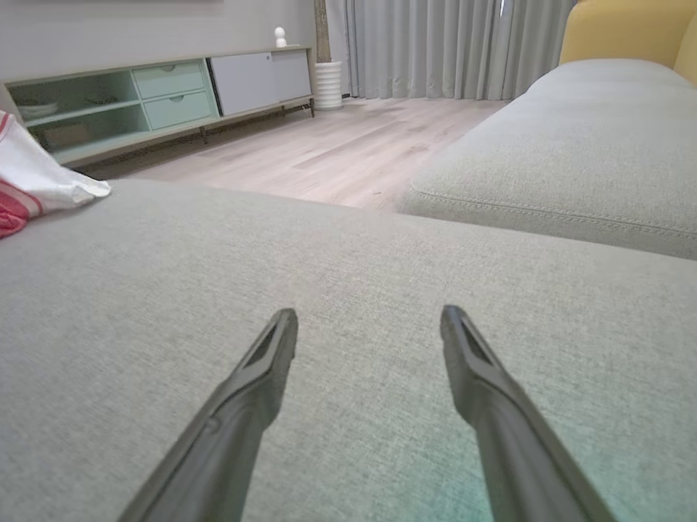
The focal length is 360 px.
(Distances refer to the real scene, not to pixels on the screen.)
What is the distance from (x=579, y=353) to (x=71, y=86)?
2428 millimetres

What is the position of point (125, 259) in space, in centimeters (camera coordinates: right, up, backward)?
(-15.7, 0.0, -25.8)

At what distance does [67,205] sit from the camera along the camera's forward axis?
36.9cm

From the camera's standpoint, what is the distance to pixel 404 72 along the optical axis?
347.1cm

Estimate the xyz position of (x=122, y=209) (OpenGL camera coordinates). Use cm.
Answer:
(-22.3, 5.1, -36.5)

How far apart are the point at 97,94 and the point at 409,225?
2296 millimetres

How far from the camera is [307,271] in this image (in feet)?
0.733

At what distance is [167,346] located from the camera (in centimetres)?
17.2

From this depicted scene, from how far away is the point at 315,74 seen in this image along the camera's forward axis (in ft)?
9.555

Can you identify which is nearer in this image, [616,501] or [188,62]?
[616,501]

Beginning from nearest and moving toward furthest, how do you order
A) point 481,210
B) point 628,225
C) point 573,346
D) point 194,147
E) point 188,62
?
point 573,346 → point 628,225 → point 481,210 → point 188,62 → point 194,147

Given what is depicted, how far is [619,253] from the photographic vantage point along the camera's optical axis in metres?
0.237

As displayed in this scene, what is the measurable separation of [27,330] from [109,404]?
0.318ft

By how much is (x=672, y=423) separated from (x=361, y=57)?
4.054 metres

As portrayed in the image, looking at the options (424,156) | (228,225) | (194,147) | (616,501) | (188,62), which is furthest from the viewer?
(194,147)

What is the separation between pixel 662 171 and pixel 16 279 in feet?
2.045

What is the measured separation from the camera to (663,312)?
168 millimetres

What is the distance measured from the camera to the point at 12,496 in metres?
0.116

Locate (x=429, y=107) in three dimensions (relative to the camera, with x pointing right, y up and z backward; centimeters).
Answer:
(66.3, 125.2, -299.9)

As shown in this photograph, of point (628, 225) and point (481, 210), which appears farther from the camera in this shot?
point (481, 210)

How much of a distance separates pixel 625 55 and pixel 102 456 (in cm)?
271.1

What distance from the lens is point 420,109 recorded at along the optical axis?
2.969m

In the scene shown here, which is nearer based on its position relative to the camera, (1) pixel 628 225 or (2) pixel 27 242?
(2) pixel 27 242
